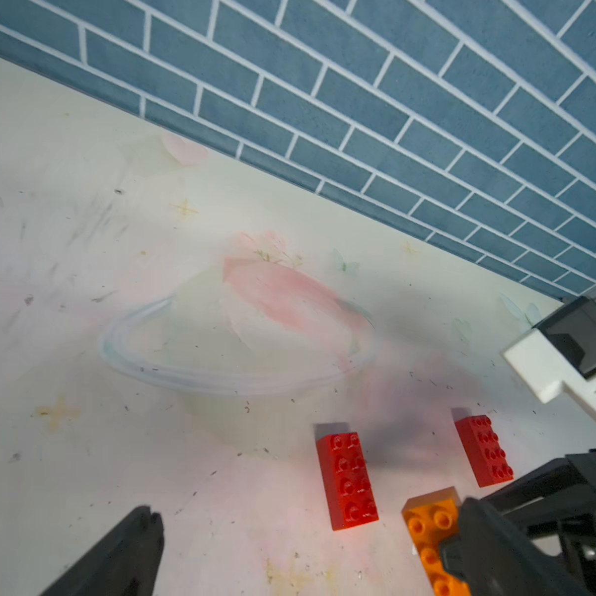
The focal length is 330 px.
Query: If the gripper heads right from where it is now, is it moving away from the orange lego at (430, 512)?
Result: No
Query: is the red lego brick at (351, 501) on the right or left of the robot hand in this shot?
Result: Right
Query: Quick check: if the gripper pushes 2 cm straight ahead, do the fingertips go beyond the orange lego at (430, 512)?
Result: No
